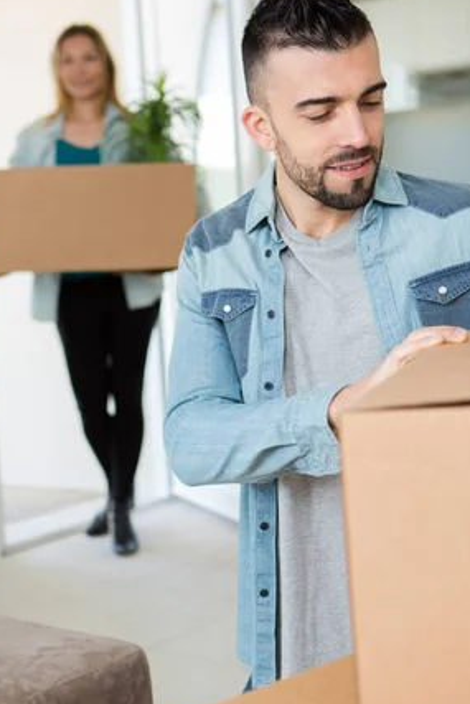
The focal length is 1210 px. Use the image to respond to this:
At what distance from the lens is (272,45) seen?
1.38 metres

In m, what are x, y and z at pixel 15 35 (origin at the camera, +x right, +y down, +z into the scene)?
(-0.89, -1.29, 4.96)

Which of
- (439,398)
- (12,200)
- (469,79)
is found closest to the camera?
(439,398)

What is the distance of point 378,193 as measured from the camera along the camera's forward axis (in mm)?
1428

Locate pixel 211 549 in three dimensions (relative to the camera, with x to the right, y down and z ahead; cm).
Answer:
(-8, 65, 394)

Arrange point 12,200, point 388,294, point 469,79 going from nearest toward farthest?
point 388,294 → point 469,79 → point 12,200

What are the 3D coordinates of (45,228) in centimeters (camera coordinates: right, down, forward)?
(-55, -36, 354)

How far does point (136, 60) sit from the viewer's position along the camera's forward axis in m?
4.52

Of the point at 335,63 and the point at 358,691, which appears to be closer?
the point at 358,691

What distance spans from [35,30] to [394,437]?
180 inches

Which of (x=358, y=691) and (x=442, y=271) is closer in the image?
(x=358, y=691)

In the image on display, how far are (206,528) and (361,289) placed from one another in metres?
2.89

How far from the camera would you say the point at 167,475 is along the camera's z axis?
463 cm

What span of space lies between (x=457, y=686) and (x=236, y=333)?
0.79 metres

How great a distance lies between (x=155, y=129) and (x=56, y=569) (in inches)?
55.9

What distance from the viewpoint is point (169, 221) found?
355 centimetres

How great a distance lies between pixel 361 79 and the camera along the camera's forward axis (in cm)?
133

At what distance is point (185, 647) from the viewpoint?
10.1 ft

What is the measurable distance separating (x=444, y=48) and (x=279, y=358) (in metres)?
1.82

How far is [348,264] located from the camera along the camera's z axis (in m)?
1.43

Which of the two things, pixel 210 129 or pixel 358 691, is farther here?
pixel 210 129

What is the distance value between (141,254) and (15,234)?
14.8 inches

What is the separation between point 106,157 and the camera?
3770 mm
